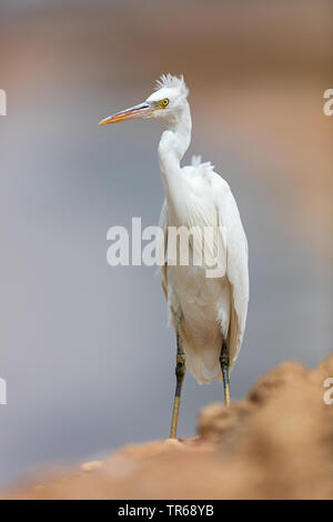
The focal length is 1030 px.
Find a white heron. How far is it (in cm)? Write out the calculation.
Location: (190, 284)
Endpoints: (170, 74), (226, 404)
Size in pixels = sqrt((226 - 170)**2 + (404 - 74)**2) = 335 px
Real size ~ 51.0 cm
Depth = focal length * real size / size in pixels = 1030 * 51.0 / 335 = 156.8 cm
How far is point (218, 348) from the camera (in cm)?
165.3
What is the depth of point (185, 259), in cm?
155.0
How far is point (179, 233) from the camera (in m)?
1.553
